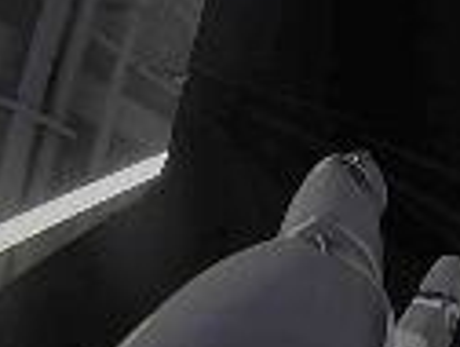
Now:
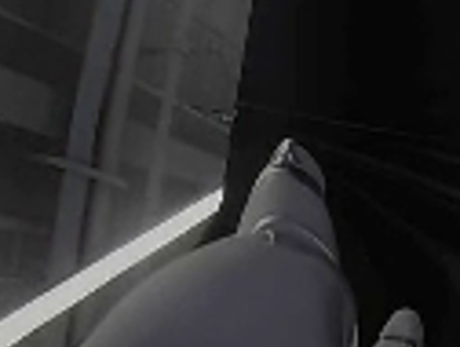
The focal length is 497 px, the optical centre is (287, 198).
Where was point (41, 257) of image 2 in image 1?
out of view
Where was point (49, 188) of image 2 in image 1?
out of view
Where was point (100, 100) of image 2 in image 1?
[55, 47]
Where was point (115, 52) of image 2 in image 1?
[74, 1]
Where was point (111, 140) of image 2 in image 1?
[63, 88]
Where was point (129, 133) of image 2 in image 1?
[81, 83]
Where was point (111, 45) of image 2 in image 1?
out of view
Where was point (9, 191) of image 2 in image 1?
out of view
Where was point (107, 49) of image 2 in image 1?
out of view
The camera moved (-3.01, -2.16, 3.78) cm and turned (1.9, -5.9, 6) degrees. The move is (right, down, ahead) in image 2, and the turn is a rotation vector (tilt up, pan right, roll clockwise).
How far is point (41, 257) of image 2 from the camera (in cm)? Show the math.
In image 1: out of view, so can't triangulate
Depth ≈ 231.9 cm
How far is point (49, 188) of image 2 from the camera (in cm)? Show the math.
In image 1: out of view, so can't triangulate
Depth ≈ 228.5 cm
